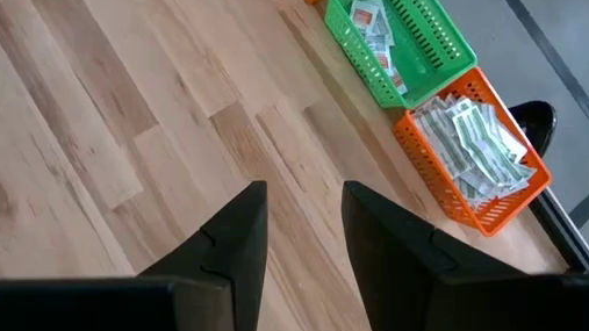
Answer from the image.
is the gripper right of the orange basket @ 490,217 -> no
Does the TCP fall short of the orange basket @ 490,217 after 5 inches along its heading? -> yes
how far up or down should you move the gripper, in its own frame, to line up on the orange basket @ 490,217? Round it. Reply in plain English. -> Around 7 inches down, I think.
